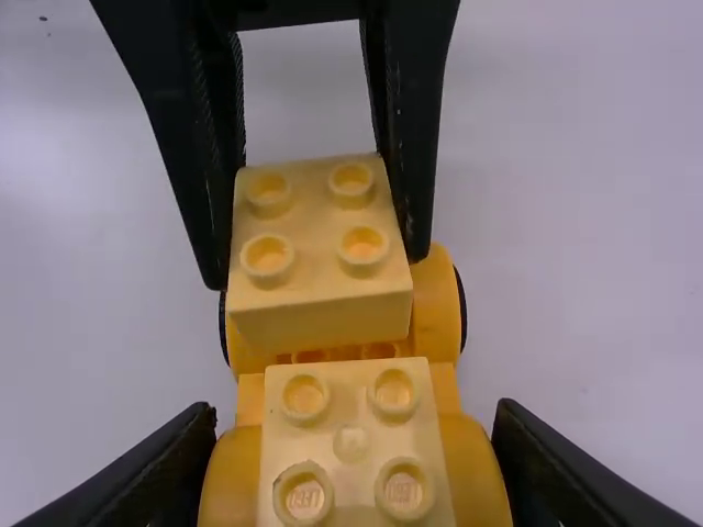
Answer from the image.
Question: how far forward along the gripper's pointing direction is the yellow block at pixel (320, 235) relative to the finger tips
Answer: It's 13 millimeters.

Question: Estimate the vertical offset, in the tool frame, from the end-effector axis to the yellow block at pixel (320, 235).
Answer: You'd move 40 millimeters up.

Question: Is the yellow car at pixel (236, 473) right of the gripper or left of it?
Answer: Left, no doubt.

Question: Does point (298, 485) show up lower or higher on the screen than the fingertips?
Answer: In the shot, point (298, 485) appears lower than the fingertips.

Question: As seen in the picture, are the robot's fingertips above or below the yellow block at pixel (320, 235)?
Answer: The robot's fingertips appear below the yellow block at pixel (320, 235) in the picture.

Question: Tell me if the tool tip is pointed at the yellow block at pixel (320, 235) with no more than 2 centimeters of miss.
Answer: No

